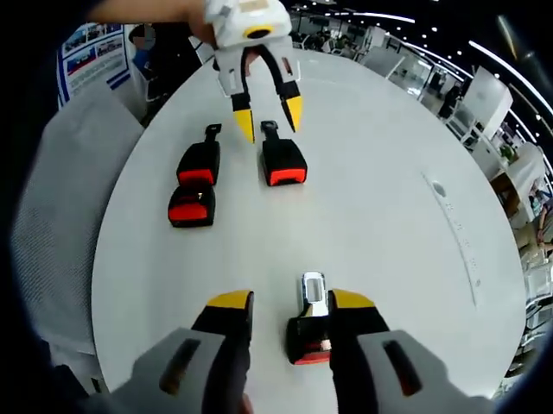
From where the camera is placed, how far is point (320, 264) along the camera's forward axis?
0.183m

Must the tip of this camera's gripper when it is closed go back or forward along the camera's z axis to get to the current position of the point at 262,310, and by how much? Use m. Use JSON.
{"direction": "forward", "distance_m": 0.028}

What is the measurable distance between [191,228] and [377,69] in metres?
1.683

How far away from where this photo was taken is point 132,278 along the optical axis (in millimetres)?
146

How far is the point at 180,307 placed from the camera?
0.142 m

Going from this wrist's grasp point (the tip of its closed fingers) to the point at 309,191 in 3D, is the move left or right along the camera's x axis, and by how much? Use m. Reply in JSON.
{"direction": "right", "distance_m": 0.030}

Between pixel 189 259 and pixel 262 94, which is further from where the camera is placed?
pixel 262 94

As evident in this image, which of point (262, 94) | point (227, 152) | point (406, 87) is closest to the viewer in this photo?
point (227, 152)

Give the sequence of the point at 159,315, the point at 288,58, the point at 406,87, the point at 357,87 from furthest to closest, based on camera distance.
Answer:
1. the point at 406,87
2. the point at 357,87
3. the point at 288,58
4. the point at 159,315

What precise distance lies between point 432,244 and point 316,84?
554mm

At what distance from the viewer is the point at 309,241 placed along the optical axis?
0.195 m

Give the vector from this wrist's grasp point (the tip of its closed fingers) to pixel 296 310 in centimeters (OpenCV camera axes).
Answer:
(0.9, 3.3, 3.0)

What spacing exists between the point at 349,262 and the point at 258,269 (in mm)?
98

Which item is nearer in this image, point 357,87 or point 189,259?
point 189,259

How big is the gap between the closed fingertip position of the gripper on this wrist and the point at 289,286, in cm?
4.4

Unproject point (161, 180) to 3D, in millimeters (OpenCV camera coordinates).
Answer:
(-176, -44, 221)

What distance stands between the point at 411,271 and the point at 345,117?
1.125ft

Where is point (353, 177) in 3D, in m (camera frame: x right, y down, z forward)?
(0.106, -0.051, 0.257)

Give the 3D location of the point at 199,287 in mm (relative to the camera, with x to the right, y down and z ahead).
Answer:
(-83, 76, 157)

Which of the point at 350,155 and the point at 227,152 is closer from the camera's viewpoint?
the point at 227,152

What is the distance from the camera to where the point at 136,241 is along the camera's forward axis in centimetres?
17.0

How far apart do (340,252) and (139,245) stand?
0.781 ft

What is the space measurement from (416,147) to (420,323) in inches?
15.69

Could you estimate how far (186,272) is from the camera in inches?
6.40

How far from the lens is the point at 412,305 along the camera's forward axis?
0.524 ft

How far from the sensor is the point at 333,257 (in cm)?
18.8

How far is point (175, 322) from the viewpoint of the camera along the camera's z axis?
133 mm
